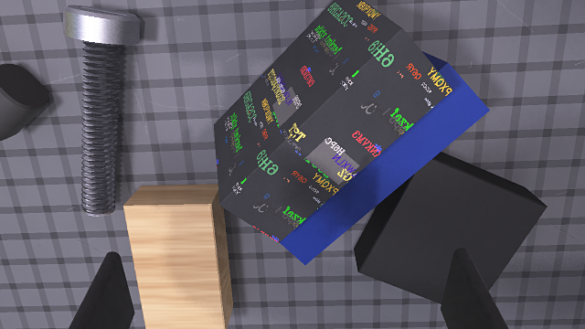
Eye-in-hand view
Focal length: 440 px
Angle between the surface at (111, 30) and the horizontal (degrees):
37 deg
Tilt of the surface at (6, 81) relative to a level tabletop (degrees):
90 deg
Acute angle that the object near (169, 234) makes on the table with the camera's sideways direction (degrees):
88 deg
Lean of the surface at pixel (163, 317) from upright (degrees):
90 deg
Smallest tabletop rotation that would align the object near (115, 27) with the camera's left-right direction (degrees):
80 deg
